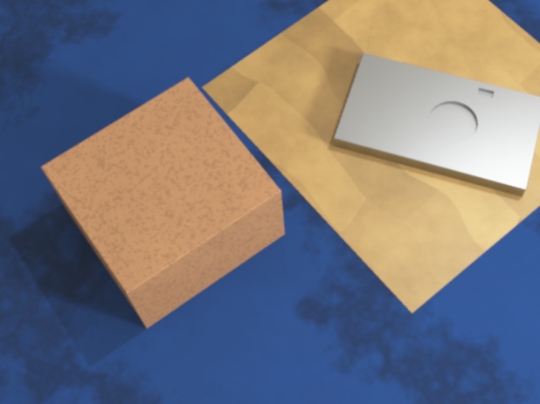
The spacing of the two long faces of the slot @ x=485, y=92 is 0.8 cm.
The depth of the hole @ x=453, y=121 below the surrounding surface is 0.4 cm.
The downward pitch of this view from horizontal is 65 deg.
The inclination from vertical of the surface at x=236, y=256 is 0 deg.
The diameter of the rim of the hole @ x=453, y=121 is 4.9 cm.
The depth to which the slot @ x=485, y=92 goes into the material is 0.3 cm.
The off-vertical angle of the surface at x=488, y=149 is 90 deg.
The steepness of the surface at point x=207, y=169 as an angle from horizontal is 0 deg.
